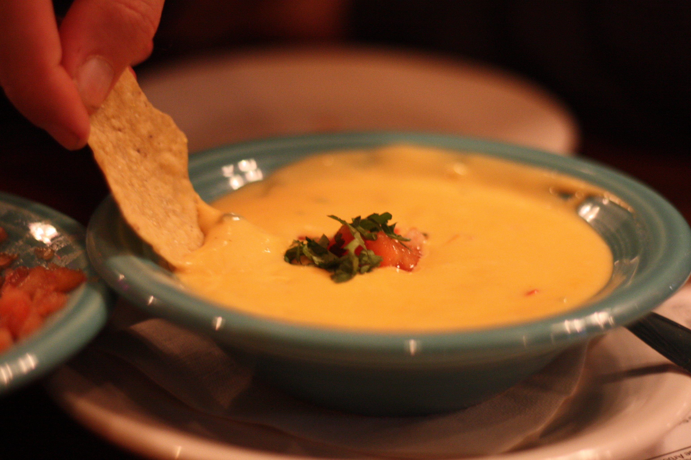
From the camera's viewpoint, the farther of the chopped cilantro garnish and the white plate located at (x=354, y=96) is the white plate.
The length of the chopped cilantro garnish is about 3.4 cm.
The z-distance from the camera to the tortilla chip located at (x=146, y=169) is 27.6 cm.
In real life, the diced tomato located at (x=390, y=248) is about 2.6 cm long.
